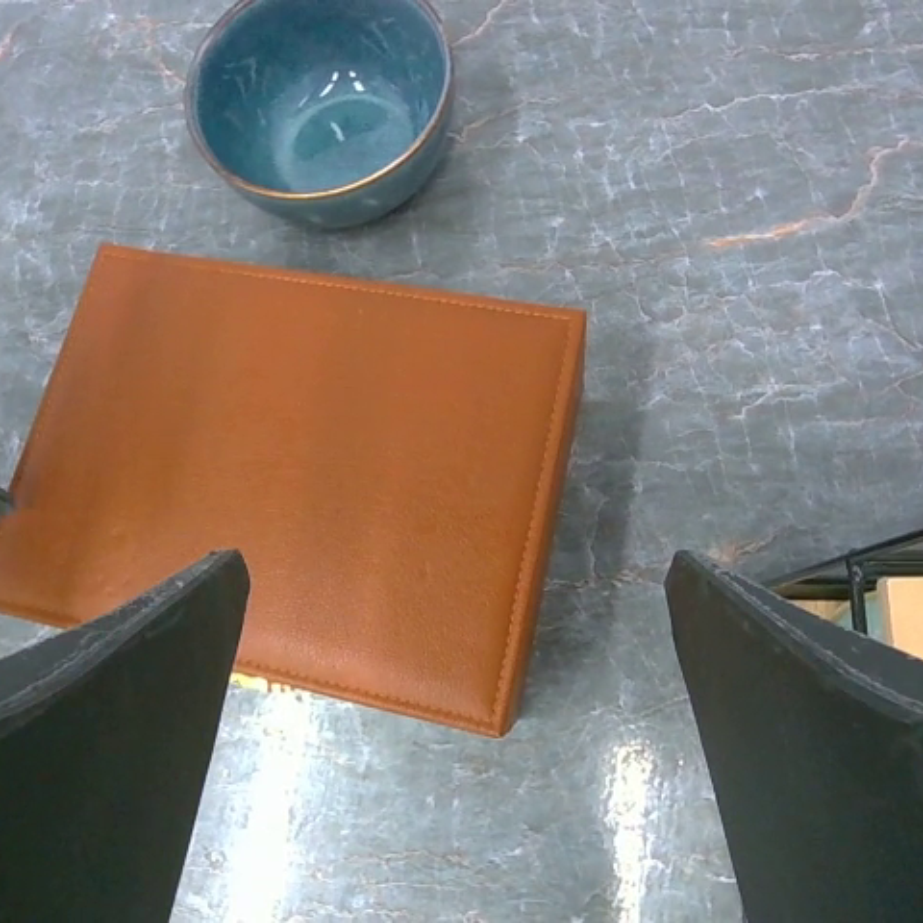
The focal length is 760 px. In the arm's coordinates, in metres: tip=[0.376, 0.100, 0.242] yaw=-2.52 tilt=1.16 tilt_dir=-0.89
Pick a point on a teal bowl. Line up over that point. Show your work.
Teal bowl: pixel (316, 97)
Where the gripper would land: (509, 623)
Gap right in the picture ≈ -0.111 m
Gap up in the picture ≈ 0.311 m
Picture right, in the arm's axes = (cos(yaw), sin(yaw)) = (cos(-2.52), sin(-2.52)) = (-0.813, -0.582)
Picture up, in the arm's axes = (-sin(yaw), cos(yaw)) = (0.582, -0.813)
Move = gap right × picture right + gap up × picture up = -0.111 × (-0.813, -0.582) + 0.311 × (0.582, -0.813) = (0.271, -0.188) m
Target = tip + move = (0.376, 0.100) + (0.271, -0.188) = (0.647, -0.088) m
Distance to move = √(0.271² + (-0.188)²) = 0.330 m
Lined up already (within 0.02 m)? 0.330 ≥ 0.02, so no
